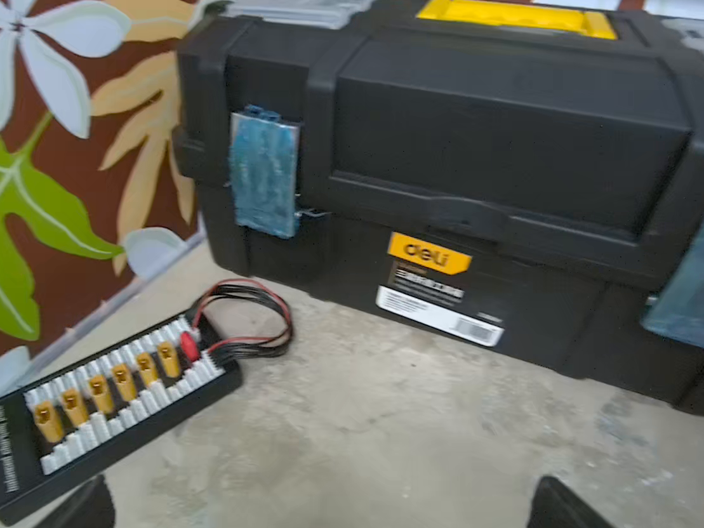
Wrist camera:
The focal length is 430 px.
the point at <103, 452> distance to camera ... 227mm
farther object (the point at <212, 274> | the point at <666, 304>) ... the point at <212, 274>
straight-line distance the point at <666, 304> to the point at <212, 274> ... 304mm
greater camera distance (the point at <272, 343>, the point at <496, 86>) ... the point at <272, 343>
